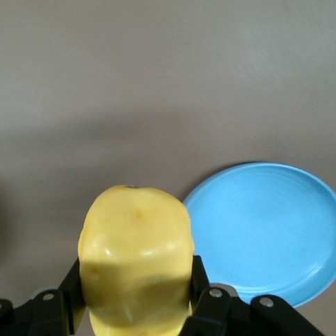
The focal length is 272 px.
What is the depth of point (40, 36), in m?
0.293
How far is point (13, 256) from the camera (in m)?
0.379
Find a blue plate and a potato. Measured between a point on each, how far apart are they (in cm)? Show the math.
Blue plate: at (281, 231), depth ≈ 31.9 cm
Potato: at (135, 259), depth ≈ 12.8 cm
Difference in the image plane ≈ 16.1 cm
Depth difference = 31.9 - 12.8 = 19.1 cm
Distance = √(difference in the image plane² + depth difference²) = √(16.1² + 19.1²) = 25.0 cm
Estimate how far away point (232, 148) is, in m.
0.306
